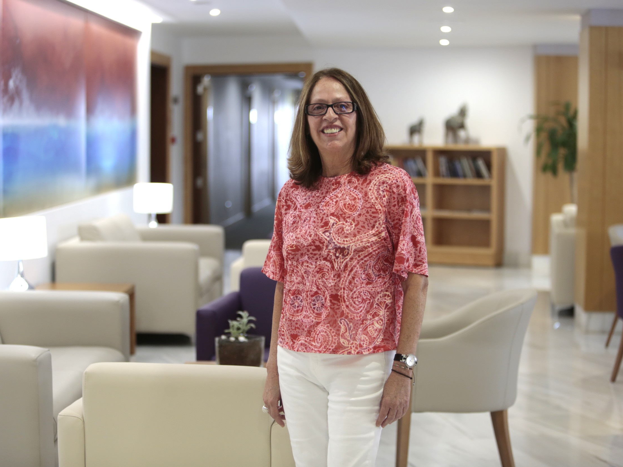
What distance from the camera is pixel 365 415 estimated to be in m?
1.70

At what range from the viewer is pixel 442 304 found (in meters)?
6.60

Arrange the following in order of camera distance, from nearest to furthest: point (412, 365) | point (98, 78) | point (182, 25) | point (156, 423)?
point (412, 365) → point (156, 423) → point (98, 78) → point (182, 25)

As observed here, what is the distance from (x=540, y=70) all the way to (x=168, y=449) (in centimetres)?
756

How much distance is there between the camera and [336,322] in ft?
5.60

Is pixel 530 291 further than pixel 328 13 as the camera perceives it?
No

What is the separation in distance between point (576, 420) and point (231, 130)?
967cm

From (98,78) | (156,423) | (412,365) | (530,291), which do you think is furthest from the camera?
(98,78)

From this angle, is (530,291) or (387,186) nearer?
(387,186)

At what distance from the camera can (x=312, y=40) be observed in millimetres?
8259

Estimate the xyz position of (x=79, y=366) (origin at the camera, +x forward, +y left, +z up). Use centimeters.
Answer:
(331, 110, -63)

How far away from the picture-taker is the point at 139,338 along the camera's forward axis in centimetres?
545

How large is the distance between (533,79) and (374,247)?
7.71 metres

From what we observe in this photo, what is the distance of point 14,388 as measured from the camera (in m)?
2.69

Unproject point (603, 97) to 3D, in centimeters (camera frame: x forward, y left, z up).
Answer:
(554, -230, 107)

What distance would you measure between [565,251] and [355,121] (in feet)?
16.2

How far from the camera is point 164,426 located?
2.32 metres

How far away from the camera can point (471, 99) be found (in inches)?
351

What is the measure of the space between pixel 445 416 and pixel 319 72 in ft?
8.58

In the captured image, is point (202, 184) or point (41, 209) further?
point (202, 184)

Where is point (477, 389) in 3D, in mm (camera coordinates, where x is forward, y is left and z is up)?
(2908, -685, -645)

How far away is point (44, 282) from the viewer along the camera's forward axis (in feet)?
16.7

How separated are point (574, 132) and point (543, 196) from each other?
1520 mm
